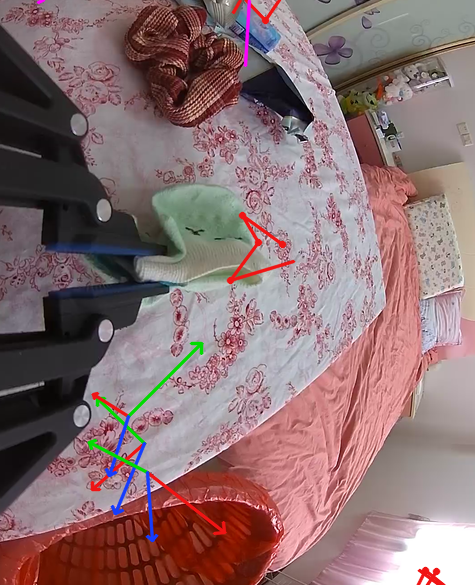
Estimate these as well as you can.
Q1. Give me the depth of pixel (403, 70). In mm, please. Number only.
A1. 1232

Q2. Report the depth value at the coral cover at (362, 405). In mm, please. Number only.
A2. 950

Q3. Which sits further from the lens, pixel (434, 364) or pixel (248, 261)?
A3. pixel (434, 364)

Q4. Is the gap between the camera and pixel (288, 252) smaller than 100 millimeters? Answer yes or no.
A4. No.

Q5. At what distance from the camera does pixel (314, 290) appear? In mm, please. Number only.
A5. 228

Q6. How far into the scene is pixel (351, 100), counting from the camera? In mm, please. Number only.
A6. 1619

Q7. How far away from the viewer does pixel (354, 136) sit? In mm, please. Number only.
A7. 1576

